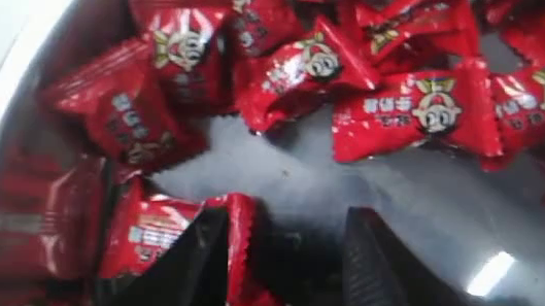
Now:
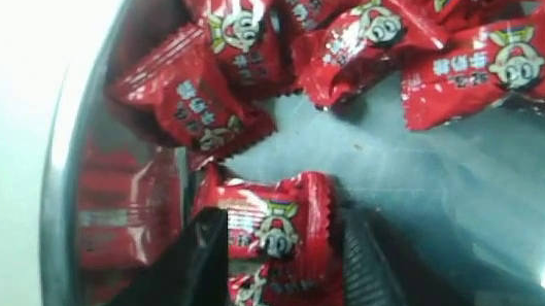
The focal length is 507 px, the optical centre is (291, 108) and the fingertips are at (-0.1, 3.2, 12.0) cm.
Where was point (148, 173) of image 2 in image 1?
[70, 181]
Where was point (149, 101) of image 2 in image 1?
[82, 109]
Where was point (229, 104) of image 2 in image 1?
[163, 120]
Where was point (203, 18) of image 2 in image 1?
[149, 33]
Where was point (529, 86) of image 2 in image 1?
[445, 131]
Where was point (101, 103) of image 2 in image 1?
[30, 107]
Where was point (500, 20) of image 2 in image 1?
[427, 69]
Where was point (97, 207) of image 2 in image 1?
[11, 211]
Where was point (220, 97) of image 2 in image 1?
[156, 112]
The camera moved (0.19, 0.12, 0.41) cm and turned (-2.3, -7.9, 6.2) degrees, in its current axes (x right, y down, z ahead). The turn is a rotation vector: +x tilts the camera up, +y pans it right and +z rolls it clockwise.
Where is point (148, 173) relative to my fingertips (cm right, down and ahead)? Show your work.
Match in image 1: (70, 181)
Lens distortion: small
Without the rotation = (70, 181) rotated by (2.3, 7.9, -6.2) degrees = (157, 176)
Parallax in x = 157 - 148 = 9 px, too small to triangulate
Depth by eye ≈ 14.8 cm
Right of the camera = (x - centre x) × depth / focal length = (148 - 291) × 14.8 / 507 = -4.2 cm
Down from the camera = (y - centre y) × depth / focal length = (173 - 108) × 14.8 / 507 = 1.9 cm
Offset = (right, down, depth) - fingertips = (-4.2, 1.9, 14.8) - (-0.1, 3.2, 12.0) = (-4.1, -1.3, 2.8) cm
Between the fingers? no
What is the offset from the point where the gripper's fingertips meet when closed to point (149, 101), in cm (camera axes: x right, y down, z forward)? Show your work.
Match in image 1: (82, 109)
Lens distortion: small
Without the rotation = (82, 109) rotated by (2.3, 7.9, -6.2) degrees = (160, 107)
Parallax in x = 160 - 149 = 11 px
Pixels from centre = 160 - 291 = -131 px
Depth = (focal length × move right - pixels from centre × move ahead) / parallax = (507 × 0.19 - (-131) × 0.41) / 11 = (96.33 - (-53.71)) / 11 = 150.04 / 11 = 13.6 cm
Right of the camera = (x - centre x) × depth / focal length = (149 - 291) × 13.6 / 507 = -3.8 cm
Down from the camera = (y - centre y) × depth / focal length = (101 - 108) × 13.6 / 507 = -0.2 cm
Offset = (right, down, depth) - fingertips = (-3.8, -0.2, 13.6) - (-0.1, 3.2, 12.0) = (-3.7, -3.4, 1.6) cm
Between the fingers? no
